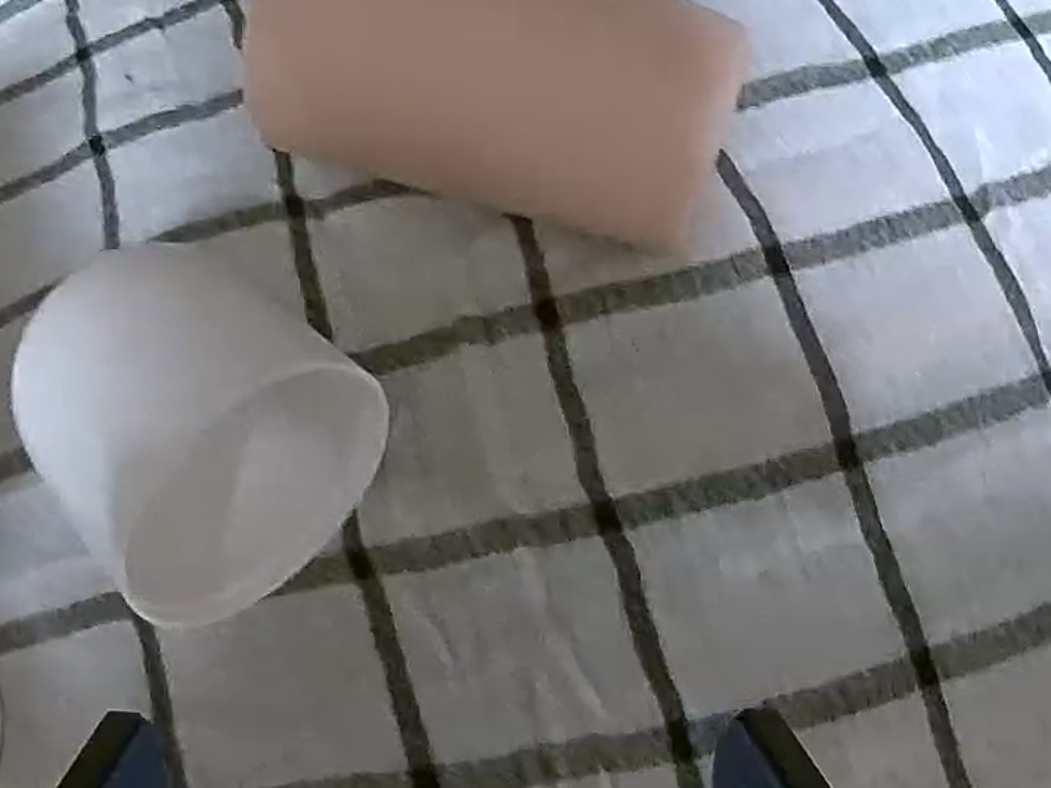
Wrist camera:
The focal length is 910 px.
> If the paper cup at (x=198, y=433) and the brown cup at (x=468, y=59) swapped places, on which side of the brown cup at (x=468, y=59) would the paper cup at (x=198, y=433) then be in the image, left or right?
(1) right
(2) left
(1) right
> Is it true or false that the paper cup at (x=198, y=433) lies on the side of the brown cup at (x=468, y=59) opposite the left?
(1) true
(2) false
(2) false
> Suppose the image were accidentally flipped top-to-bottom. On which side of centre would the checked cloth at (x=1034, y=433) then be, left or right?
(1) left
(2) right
(2) right
